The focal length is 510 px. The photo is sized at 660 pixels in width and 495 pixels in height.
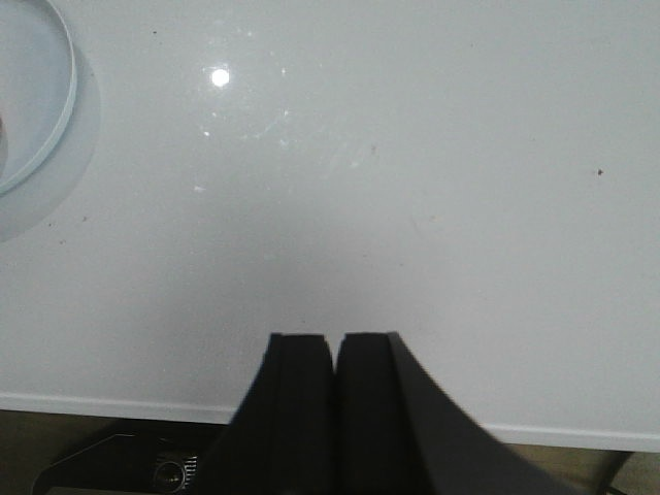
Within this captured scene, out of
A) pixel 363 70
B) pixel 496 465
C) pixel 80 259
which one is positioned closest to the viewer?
pixel 496 465

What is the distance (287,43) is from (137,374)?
0.816ft

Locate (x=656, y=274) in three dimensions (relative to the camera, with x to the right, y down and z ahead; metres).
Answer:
(0.208, 0.025, 0.323)

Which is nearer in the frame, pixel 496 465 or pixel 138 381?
pixel 496 465

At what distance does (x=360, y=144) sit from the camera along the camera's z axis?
35.0cm

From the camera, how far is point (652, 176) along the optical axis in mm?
339

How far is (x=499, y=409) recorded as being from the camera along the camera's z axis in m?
0.306

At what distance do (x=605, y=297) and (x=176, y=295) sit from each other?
271 millimetres

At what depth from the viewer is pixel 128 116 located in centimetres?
36.1

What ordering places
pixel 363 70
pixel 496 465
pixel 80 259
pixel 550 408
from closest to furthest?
1. pixel 496 465
2. pixel 550 408
3. pixel 80 259
4. pixel 363 70

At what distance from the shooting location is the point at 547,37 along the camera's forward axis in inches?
14.44

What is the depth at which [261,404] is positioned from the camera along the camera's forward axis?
8.6 centimetres

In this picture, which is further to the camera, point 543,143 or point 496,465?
point 543,143

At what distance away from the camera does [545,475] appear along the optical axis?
0.222 ft

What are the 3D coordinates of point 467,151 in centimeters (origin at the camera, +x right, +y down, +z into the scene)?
(9.6, -5.8, 34.7)

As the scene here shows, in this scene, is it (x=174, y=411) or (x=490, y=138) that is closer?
(x=174, y=411)

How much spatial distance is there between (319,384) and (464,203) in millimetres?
267

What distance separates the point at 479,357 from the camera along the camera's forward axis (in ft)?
1.030

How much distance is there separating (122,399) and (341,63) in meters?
0.267

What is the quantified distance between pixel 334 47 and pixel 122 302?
229mm

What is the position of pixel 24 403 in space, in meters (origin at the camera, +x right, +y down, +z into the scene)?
(-0.186, 0.103, 0.315)

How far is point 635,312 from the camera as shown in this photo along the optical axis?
318 millimetres

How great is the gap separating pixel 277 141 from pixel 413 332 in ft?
0.516
